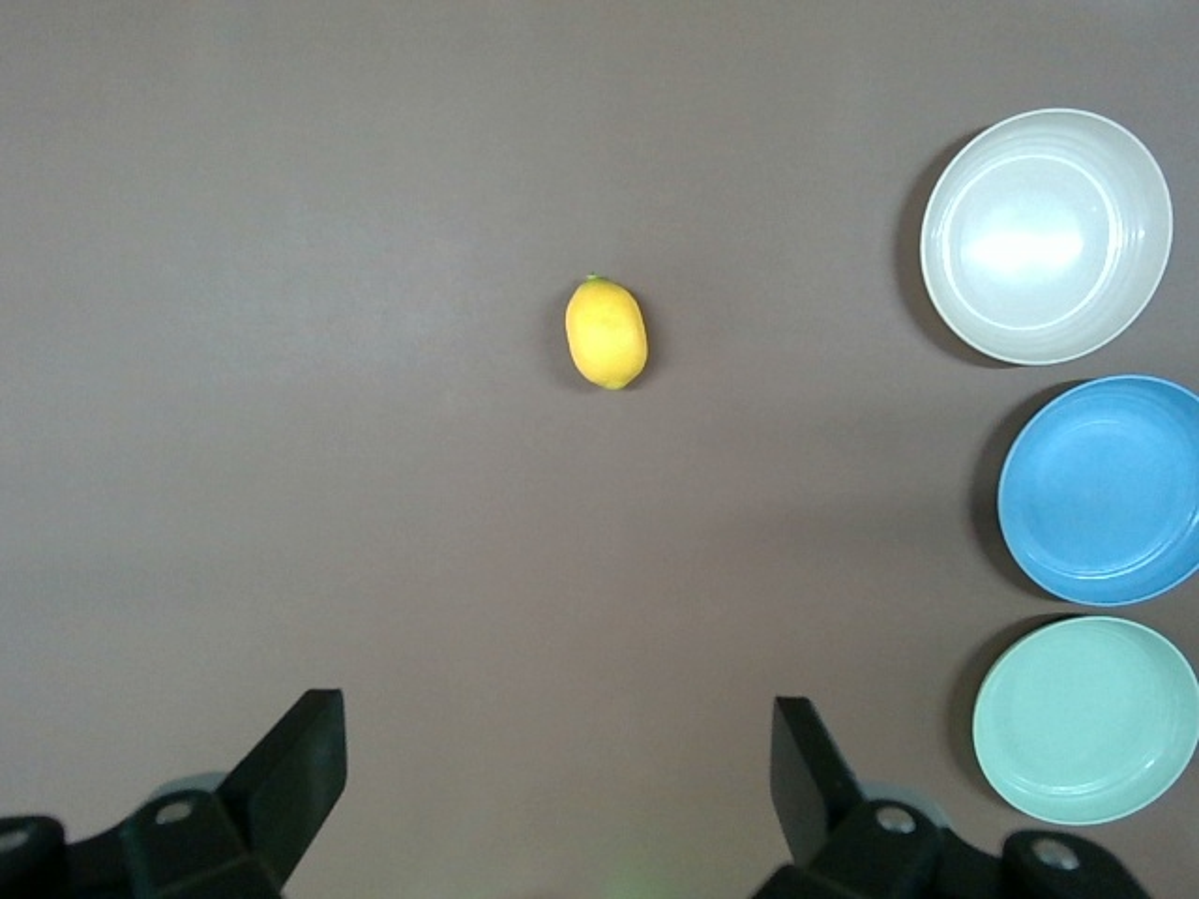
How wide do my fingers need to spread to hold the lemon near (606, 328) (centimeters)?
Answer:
6.0 cm
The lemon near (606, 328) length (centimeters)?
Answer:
9.2 cm
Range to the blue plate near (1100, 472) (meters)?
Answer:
0.617 m
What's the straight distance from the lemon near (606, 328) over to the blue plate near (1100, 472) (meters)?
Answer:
0.443 m
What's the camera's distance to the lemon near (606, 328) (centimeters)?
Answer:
55.5 cm
